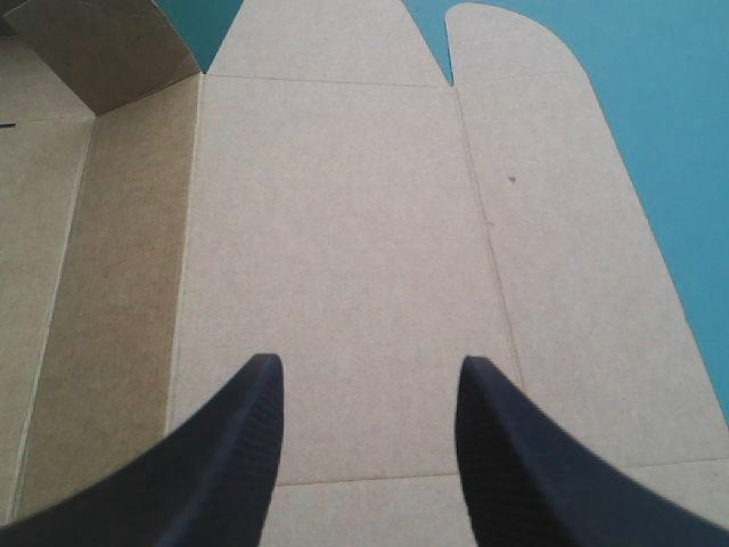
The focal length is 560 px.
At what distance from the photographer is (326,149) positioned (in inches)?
15.90

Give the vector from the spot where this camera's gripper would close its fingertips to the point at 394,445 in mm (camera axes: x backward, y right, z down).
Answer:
(-174, 15, 72)

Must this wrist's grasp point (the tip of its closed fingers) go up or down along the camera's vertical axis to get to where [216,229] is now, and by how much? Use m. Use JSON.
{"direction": "up", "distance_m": 0.044}

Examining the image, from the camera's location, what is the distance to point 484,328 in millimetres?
327

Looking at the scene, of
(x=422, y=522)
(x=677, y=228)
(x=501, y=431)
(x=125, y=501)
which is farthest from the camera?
(x=677, y=228)

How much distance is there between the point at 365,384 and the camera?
1.028 ft

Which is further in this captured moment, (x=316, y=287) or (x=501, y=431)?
(x=316, y=287)

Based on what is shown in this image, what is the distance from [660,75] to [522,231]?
0.589 feet

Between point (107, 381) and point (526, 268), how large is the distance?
25.0cm

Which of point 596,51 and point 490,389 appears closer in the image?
point 490,389

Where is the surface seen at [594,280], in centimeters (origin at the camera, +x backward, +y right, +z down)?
(-33.9, 13.8, 2.0)

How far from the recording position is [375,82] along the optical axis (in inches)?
17.17

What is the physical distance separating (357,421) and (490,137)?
0.219 metres

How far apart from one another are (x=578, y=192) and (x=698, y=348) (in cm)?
11.8

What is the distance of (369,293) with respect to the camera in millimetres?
342

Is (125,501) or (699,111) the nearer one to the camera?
(125,501)

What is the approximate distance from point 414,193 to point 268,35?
0.202 meters

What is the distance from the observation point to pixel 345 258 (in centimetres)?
35.6

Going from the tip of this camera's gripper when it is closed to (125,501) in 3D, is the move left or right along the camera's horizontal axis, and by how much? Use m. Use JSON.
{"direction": "left", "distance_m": 0.030}

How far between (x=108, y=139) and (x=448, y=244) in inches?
10.19

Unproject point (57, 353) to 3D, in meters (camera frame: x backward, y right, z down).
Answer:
(-0.331, -0.178, 0.062)

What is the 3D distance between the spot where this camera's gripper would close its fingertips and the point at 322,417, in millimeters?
194

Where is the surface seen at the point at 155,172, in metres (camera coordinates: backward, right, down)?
(-0.381, -0.140, -0.050)

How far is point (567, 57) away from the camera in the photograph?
0.438 m

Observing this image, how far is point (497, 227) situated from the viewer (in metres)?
0.362

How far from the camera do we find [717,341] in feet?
1.036

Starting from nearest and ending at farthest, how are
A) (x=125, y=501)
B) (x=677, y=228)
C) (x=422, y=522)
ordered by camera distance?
(x=125, y=501) < (x=422, y=522) < (x=677, y=228)
